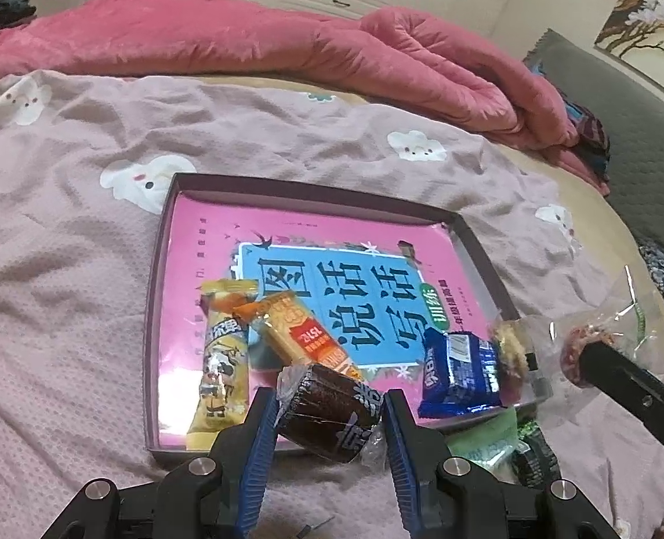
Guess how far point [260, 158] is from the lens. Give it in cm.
around 35.8 centimeters
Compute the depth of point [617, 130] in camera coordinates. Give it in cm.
around 115.4 centimeters
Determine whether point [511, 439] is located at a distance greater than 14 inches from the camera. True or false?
false
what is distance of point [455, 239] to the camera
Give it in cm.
around 37.9 centimeters
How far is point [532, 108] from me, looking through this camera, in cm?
around 87.6 centimeters
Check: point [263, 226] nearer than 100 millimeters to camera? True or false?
false
